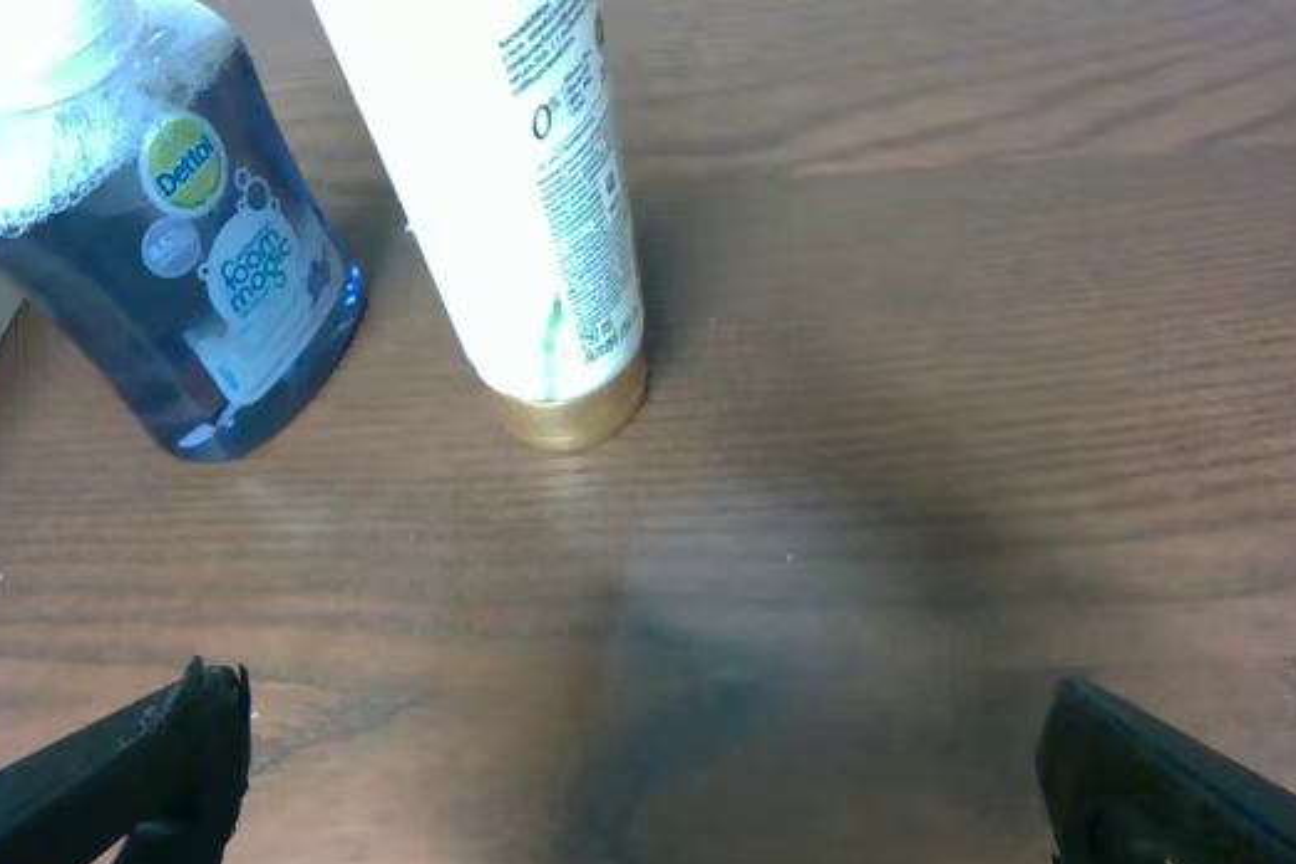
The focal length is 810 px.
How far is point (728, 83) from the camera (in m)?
0.322
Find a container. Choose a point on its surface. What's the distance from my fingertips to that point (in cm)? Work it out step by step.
Where the fingertips would meet: at (639, 739), depth ≈ 9.5 cm
Container: at (480, 75), depth ≈ 13.1 cm
Forward = object depth - fingertip depth = 13.1 - 9.5 = 3.6 cm
Right of the fingertips ≈ -2.6 cm
Down from the fingertips ≈ -9.5 cm
Total distance = √(forward² + right² + down²) = √(3.6² + (-2.6)² + (-9.5)²) = 10.5 cm
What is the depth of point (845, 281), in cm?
26.1
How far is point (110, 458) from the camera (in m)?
0.242
